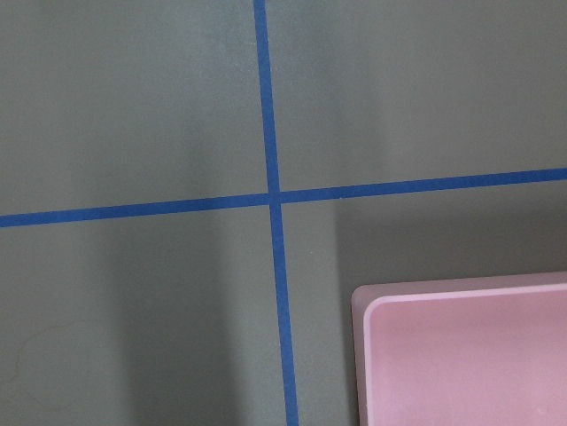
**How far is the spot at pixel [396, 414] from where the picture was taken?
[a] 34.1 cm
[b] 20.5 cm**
a

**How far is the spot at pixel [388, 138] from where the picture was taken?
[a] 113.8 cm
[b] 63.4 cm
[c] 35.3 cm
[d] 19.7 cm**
c

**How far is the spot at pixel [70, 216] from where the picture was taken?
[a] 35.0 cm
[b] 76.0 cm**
a

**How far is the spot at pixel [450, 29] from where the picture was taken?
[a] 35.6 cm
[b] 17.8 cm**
a

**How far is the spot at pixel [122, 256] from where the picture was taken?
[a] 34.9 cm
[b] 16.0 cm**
a

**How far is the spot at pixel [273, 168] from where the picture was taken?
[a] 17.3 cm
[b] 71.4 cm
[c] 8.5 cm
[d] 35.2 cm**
d

